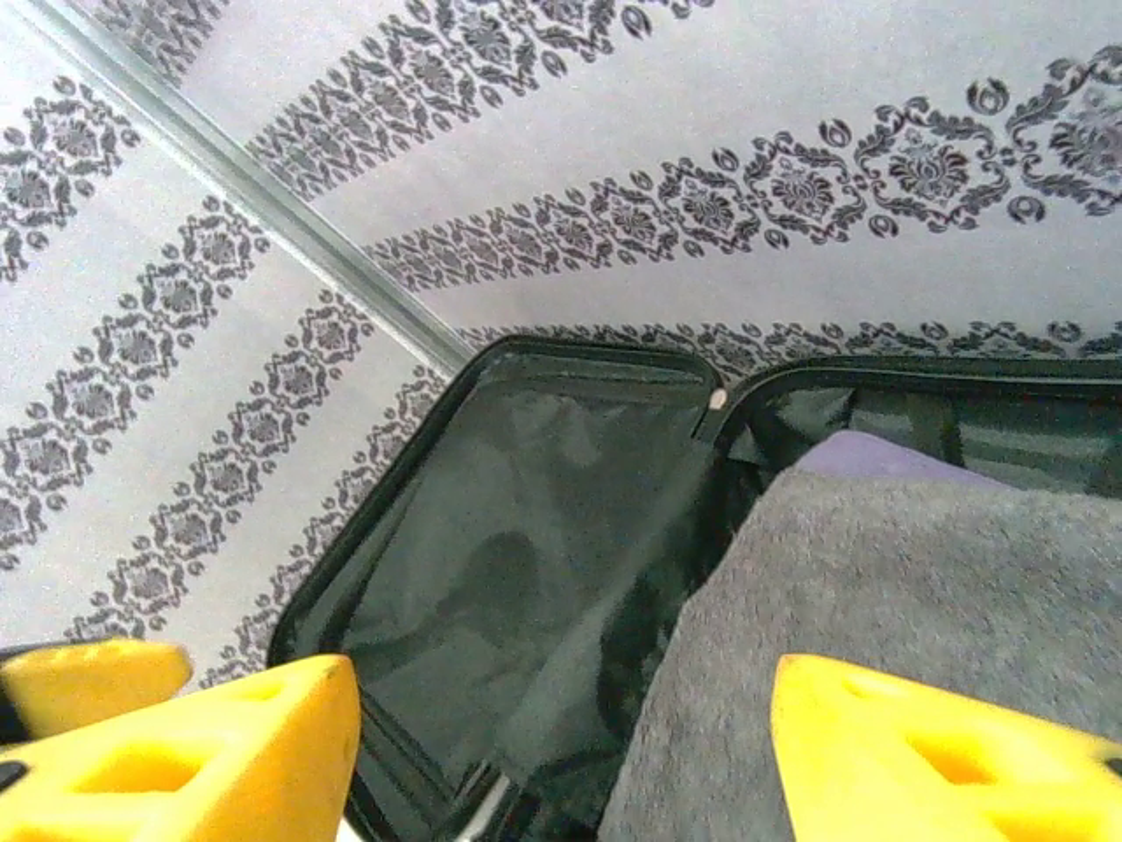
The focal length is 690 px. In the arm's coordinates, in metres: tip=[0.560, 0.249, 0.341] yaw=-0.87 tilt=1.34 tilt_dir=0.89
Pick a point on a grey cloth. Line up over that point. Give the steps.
Grey cloth: pixel (930, 579)
Where the gripper would land: below the picture
Error right in the picture ~ 0.027 m
Error up in the picture ~ 0.105 m
Picture right, in the arm's axes = (cos(yaw), sin(yaw)) = (cos(-0.87), sin(-0.87)) = (0.645, -0.764)
Picture up, in the arm's axes = (-sin(yaw), cos(yaw)) = (0.764, 0.645)
Move = error right * picture right + error up * picture up = 0.027 * (0.645, -0.764) + 0.105 * (0.764, 0.645) = (0.098, 0.047) m
Goal = tip + move = (0.560, 0.249) + (0.098, 0.047) = (0.658, 0.296) m
Length of the move = sqrt(0.098**2 + 0.047**2) = 0.109 m
Lined up before the move (within 0.02 m)? 0.109 >= 0.02, so no
